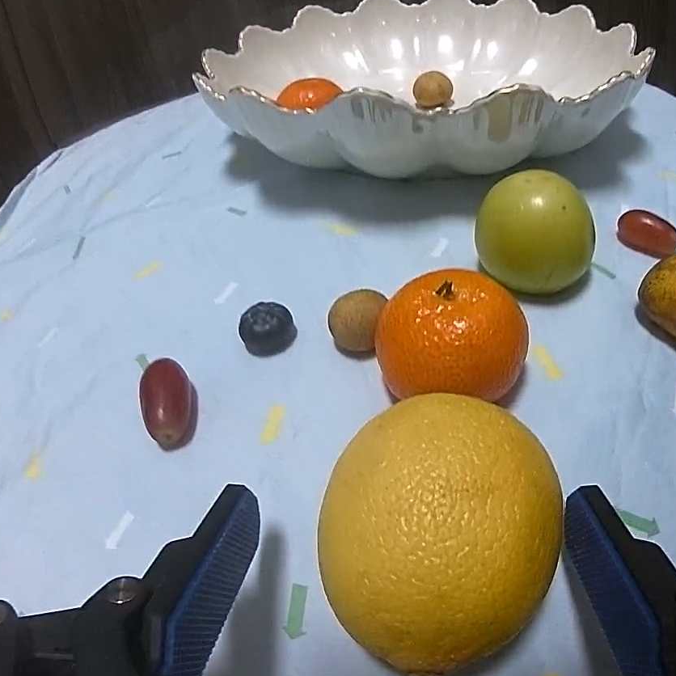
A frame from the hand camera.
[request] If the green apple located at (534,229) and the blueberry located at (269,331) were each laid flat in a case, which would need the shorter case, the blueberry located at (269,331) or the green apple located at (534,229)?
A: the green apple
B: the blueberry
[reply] B: the blueberry
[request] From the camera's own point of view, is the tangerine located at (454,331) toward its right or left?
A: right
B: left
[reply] A: right
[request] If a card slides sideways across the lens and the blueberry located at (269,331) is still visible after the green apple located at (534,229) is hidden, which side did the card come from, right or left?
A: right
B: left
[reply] A: right
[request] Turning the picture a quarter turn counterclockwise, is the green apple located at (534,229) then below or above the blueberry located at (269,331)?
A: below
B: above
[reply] B: above
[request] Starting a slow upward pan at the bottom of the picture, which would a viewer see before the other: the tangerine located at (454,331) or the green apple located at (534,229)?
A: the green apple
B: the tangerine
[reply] B: the tangerine
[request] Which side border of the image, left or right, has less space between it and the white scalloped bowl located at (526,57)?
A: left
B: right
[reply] B: right
